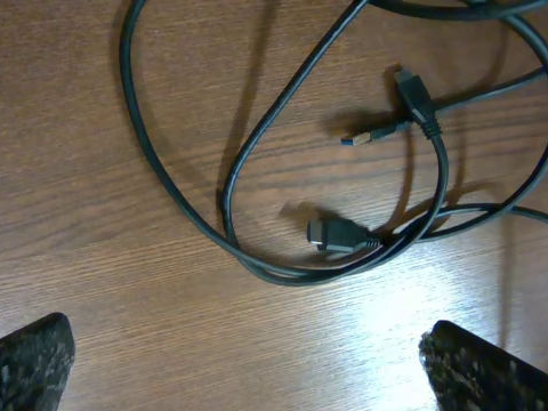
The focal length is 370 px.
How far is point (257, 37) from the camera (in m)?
0.208
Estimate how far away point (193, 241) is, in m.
0.221
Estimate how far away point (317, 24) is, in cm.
21.3
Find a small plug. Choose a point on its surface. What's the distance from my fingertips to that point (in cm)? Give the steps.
Where the fingertips would meet: at (253, 337), depth ≈ 9.5 cm
Small plug: at (337, 234), depth ≈ 22.2 cm
Forward = object depth - fingertip depth = 22.2 - 9.5 = 12.7 cm
Right of the fingertips ≈ 4.9 cm
Down from the fingertips ≈ -1.7 cm
Distance = √(forward² + right² + down²) = √(12.7² + 4.9² + (-1.7)²) = 13.7 cm
